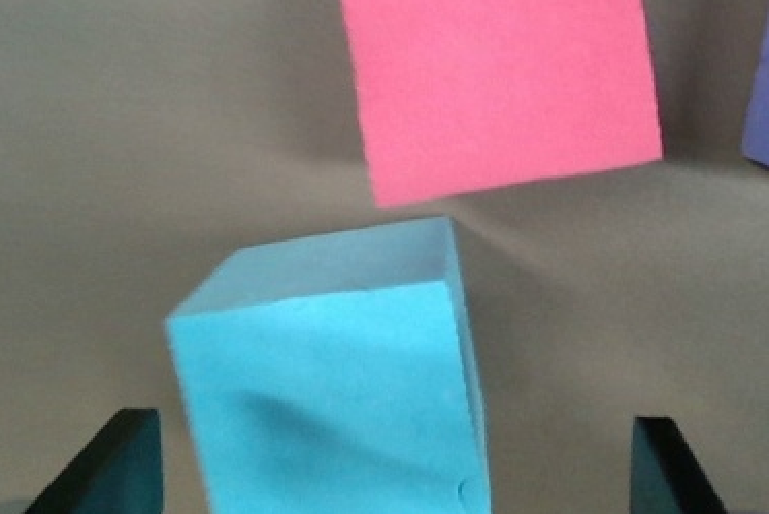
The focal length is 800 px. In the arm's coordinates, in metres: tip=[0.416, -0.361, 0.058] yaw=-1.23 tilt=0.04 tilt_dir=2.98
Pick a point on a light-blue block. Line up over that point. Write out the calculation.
Light-blue block: pixel (337, 393)
Going straight down, the gripper lands at: (400, 440)
Error right in the picture ≈ -0.013 m
Error up in the picture ≈ 0.011 m
Picture right, in the arm's axes = (cos(yaw), sin(yaw)) = (cos(-1.23), sin(-1.23)) = (0.334, -0.942)
Picture up, in the arm's axes = (-sin(yaw), cos(yaw)) = (0.942, 0.334)
Move = error right * picture right + error up * picture up = -0.013 * (0.334, -0.942) + 0.011 * (0.942, 0.334) = (0.006, 0.016) m
Target = tip + move = (0.416, -0.361) + (0.006, 0.016) = (0.422, -0.345) m
Distance to move = sqrt(0.006^2 + 0.016^2) = 0.017 m
Lined up before moving (within 0.02 m)? 0.017 < 0.02, so yes
